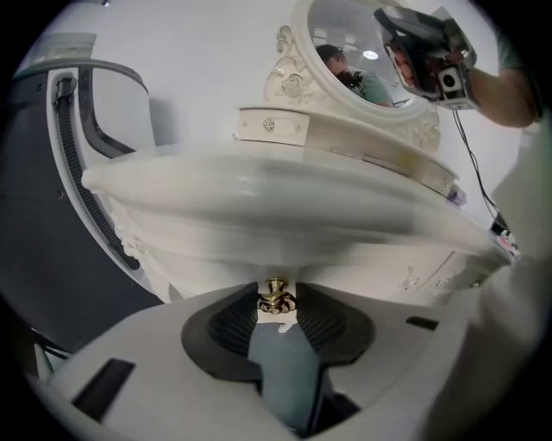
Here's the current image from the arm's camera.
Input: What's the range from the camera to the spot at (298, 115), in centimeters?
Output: 25
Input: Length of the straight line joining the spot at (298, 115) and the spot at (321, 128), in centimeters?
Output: 7
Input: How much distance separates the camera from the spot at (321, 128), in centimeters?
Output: 28
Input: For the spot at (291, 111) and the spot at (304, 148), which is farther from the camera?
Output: spot at (304, 148)
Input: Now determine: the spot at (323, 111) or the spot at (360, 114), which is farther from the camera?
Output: spot at (360, 114)
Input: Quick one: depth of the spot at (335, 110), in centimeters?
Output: 30
